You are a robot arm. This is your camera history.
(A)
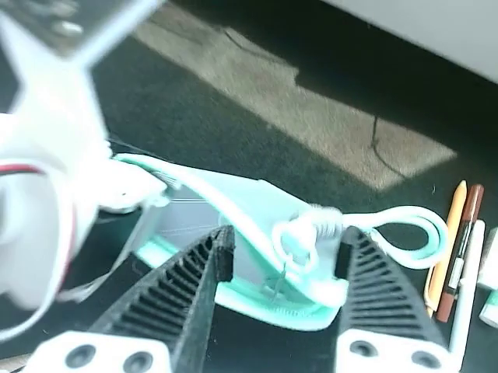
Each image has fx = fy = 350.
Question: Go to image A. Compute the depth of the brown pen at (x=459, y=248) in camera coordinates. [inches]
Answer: 13.0 inches

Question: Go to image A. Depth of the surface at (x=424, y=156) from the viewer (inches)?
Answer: 14.6 inches

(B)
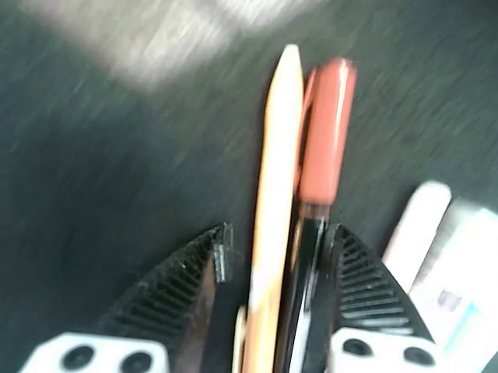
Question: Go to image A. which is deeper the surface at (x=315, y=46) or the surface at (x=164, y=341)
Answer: the surface at (x=315, y=46)

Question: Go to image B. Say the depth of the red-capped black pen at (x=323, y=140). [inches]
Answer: 5.1 inches

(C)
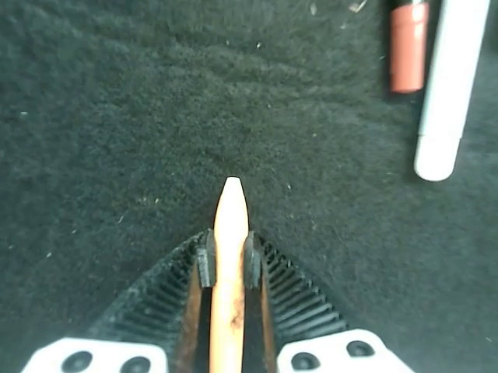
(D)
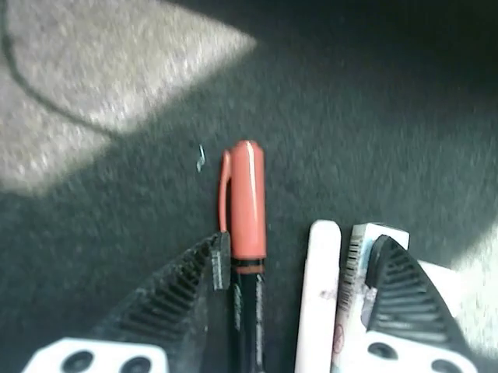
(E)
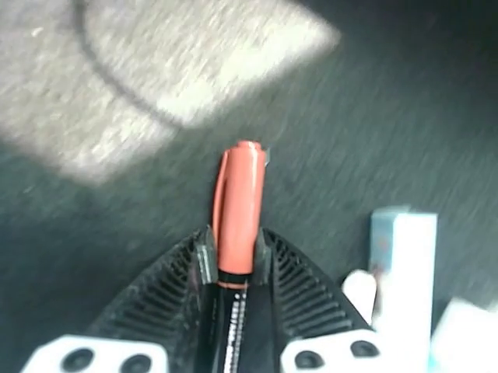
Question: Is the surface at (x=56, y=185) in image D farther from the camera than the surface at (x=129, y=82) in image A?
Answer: nope

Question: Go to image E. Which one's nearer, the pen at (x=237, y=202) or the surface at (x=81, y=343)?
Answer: the surface at (x=81, y=343)

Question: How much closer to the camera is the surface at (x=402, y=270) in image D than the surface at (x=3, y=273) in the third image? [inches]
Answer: 1.8 inches

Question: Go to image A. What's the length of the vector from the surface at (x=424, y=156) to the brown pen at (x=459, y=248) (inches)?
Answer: 3.9 inches

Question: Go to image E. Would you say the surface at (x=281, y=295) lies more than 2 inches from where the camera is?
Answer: yep

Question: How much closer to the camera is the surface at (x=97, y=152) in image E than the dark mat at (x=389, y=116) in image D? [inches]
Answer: 0.9 inches

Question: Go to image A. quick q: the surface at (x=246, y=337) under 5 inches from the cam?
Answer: nope

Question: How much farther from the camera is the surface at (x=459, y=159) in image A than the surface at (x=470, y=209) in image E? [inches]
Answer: 8.7 inches

